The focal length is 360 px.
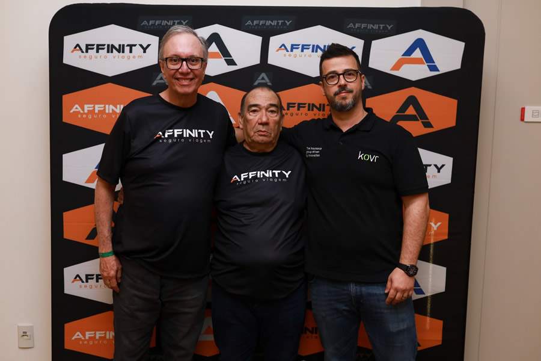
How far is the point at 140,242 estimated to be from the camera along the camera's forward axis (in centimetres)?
146

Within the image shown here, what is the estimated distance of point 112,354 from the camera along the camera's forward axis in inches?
75.4

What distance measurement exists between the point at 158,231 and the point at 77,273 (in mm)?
757

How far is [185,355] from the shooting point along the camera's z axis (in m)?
1.59

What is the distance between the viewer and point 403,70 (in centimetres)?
182

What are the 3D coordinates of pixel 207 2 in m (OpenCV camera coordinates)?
(-0.34, -0.97, 1.96)

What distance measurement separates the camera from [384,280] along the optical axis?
4.79ft

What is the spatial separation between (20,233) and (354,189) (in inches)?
71.2

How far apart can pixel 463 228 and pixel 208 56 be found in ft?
5.11

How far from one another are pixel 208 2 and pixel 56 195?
1292mm

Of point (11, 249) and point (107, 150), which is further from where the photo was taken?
point (11, 249)

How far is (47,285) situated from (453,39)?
8.29 feet

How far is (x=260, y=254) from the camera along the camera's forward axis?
4.69 ft

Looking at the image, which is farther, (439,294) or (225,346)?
(439,294)

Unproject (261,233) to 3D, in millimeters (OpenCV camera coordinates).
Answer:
(-35, 213, 1443)

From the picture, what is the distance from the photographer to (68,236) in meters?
1.85

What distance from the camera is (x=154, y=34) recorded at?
1806 millimetres

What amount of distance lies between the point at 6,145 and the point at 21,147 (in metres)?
0.08

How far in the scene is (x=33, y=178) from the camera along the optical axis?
197cm

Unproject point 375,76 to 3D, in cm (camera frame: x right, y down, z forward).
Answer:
(54, -53, 183)

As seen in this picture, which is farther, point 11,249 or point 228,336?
point 11,249
